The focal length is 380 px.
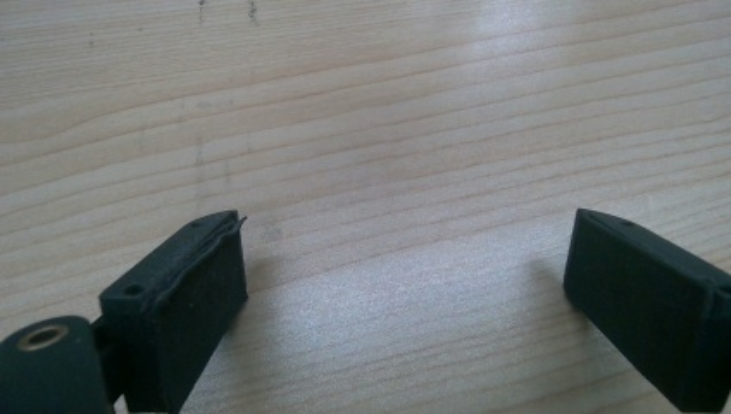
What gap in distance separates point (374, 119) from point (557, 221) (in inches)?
2.66

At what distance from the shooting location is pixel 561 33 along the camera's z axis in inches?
5.86

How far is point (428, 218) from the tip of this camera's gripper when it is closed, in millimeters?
10

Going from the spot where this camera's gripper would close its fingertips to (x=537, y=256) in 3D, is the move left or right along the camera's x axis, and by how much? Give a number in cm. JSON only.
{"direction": "right", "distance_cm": 4.0}

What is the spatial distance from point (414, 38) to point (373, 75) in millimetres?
25

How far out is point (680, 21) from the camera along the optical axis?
0.15 meters

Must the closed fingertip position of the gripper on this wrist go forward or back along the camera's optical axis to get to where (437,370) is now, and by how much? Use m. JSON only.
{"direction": "back", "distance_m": 0.018}

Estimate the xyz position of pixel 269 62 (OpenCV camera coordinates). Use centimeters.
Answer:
(-3.7, -5.6, 14.4)

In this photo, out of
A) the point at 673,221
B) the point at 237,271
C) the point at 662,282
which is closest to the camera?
the point at 662,282

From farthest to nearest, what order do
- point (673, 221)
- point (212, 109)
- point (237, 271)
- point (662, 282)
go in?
point (212, 109) > point (673, 221) > point (237, 271) > point (662, 282)

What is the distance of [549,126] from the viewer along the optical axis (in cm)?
12.9

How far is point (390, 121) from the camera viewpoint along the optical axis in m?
0.13

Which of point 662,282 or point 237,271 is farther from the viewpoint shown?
point 237,271

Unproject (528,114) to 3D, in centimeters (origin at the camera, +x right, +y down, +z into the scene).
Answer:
(5.7, -3.3, 13.1)

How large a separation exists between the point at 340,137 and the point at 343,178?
0.65 inches

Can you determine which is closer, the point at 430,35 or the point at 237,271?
the point at 237,271

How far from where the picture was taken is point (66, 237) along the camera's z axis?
0.11m

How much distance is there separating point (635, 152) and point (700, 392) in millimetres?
87

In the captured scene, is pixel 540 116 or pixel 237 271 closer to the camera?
pixel 237 271

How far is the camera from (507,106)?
13.3 cm

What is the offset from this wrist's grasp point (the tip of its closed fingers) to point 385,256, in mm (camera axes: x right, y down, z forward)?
(-4, 7, -4)

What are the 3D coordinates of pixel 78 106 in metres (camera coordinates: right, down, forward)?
(-0.105, -0.037, 0.135)

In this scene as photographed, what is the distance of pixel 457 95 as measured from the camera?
0.444ft

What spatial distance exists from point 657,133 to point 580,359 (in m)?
0.08

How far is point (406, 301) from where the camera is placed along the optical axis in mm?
104

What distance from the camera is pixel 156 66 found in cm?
14.3

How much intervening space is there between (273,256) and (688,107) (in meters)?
0.15
